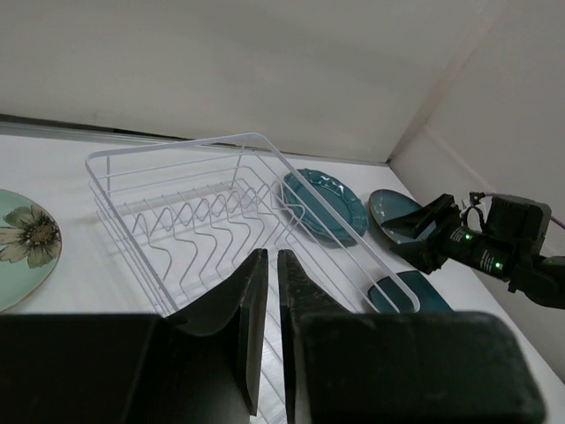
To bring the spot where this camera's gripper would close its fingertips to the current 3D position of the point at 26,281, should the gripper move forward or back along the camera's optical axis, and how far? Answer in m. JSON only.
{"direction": "forward", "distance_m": 0.243}

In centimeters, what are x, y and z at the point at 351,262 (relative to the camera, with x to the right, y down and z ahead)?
(12.9, 8.8, 66.5)

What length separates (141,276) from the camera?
18.50 inches

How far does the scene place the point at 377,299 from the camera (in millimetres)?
602

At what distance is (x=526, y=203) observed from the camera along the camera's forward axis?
1.505ft

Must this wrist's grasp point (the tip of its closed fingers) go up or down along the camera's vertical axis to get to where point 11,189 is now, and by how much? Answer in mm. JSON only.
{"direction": "up", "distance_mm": 55}

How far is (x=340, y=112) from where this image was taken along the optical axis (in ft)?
2.813

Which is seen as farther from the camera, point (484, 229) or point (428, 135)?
point (428, 135)

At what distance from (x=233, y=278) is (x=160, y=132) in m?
0.667

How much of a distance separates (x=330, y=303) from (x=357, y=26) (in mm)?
747

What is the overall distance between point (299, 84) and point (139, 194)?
0.412 m

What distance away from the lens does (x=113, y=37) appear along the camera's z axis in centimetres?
54.0

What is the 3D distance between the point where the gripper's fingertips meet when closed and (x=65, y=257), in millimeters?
406

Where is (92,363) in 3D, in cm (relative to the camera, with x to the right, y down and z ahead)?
(-1.8, 1.3, 3.1)

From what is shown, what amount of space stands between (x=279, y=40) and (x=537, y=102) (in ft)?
1.885

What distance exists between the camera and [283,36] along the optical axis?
2.139ft

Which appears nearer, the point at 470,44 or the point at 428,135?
the point at 470,44

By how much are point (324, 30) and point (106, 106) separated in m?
0.438

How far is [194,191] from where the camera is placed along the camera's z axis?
62.9 centimetres

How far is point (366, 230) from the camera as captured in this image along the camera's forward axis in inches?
29.42

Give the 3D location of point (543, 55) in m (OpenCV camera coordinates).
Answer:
(0.551, -0.345, 0.730)

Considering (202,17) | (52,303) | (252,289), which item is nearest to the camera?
(252,289)

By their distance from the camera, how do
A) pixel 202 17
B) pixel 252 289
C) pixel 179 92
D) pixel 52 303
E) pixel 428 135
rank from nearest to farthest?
pixel 252 289 → pixel 52 303 → pixel 202 17 → pixel 179 92 → pixel 428 135

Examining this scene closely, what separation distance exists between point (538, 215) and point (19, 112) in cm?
80.4

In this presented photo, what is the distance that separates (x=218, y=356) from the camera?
0.063 metres

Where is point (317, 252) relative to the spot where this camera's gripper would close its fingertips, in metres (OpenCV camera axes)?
(0.066, 0.050, 0.498)

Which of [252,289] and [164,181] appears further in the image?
[164,181]
